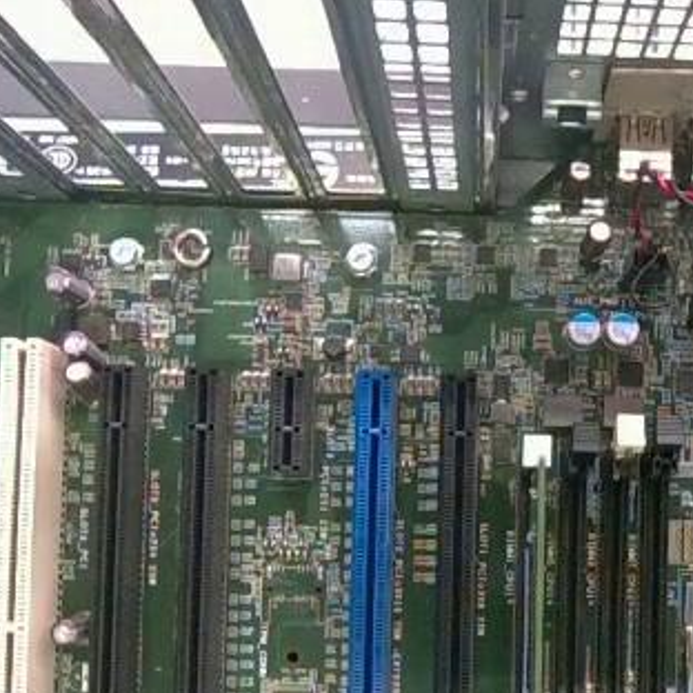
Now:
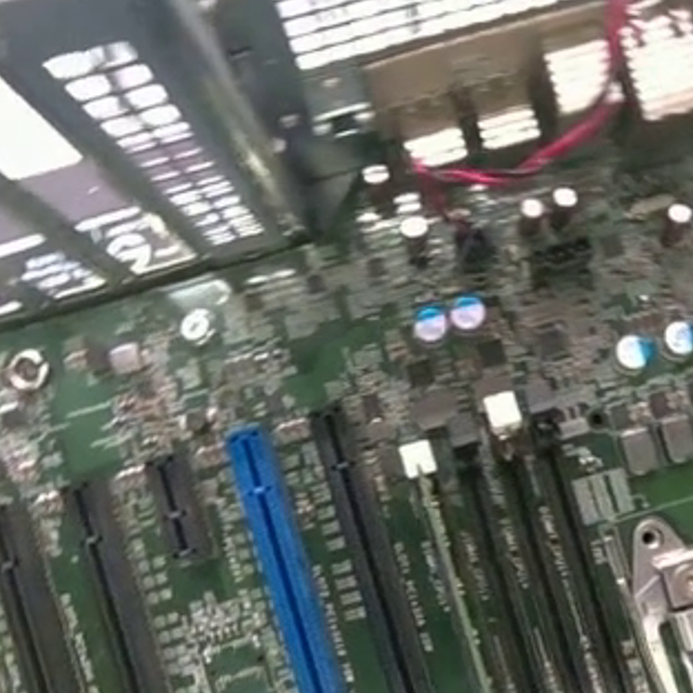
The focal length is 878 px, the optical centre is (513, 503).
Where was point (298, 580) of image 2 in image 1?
[383, 528]
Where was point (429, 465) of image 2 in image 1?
[548, 460]
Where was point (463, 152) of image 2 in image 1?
[667, 176]
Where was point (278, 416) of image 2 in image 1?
[410, 367]
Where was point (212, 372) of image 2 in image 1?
[361, 305]
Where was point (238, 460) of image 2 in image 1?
[363, 397]
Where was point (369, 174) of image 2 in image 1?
[574, 168]
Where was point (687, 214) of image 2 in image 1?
out of view
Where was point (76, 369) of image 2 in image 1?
[236, 262]
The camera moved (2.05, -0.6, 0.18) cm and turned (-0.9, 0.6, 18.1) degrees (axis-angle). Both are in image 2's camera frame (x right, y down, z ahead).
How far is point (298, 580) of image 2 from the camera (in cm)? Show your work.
Same point in image 1: (383, 528)
Lens distortion: small
Corrected for the turn = (383, 528) rotated by (0.9, -0.6, -18.1) degrees = (386, 555)
Disparity in x = 386 - 298 = 88 px
Pixels from centre = 386 - 513 = -127 px
Depth = (focal length * move right - pixels from centre * move ahead) / disparity = (878 * 2.05 - (-127) * 0.18) / 88 = (1799.9 - (-22.86)) / 88 = 1822.76 / 88 = 20.7 cm
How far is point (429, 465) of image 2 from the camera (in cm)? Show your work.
Same point in image 1: (548, 460)
Lens distortion: small
Corrected for the turn = (548, 460) rotated by (0.9, -0.6, -18.1) degrees = (522, 439)
Disparity in x = 522 - 429 = 93 px
Pixels from centre = 522 - 513 = 9 px
Depth = (focal length * move right - pixels from centre * move ahead) / disparity = (878 * 2.05 - 9 * 0.18) / 93 = (1799.9 - 1.62) / 93 = 1798.28 / 93 = 19.3 cm
